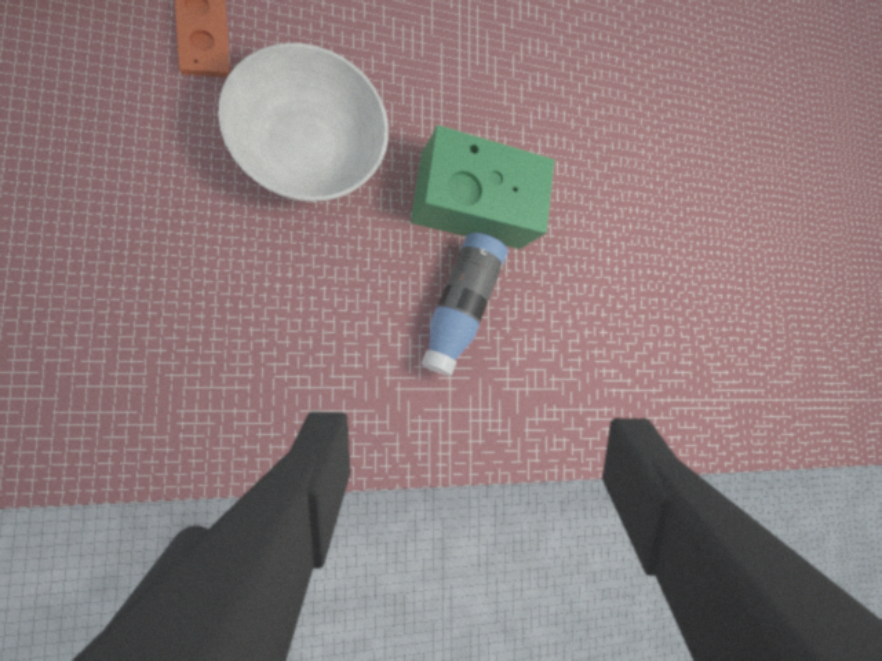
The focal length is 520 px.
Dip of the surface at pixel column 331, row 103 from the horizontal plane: 38°
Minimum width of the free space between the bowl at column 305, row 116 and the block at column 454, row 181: 41 mm
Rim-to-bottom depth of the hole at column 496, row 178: 5 mm
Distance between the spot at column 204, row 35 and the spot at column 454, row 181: 267 mm
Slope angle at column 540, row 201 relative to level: 0°
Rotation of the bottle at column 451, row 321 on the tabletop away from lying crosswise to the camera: 67°
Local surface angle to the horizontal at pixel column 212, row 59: 0°
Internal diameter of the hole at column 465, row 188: 33 mm
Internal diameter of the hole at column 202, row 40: 21 mm
